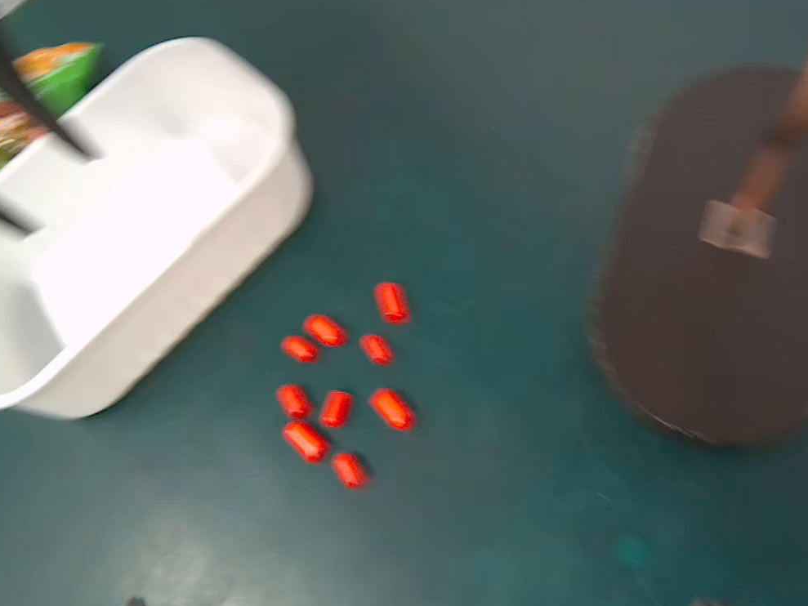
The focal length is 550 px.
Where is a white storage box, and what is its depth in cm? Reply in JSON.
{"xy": [50, 316], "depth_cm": 40.8}
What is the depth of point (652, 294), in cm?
29.9
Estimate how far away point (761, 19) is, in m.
0.388
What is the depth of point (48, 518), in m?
0.344
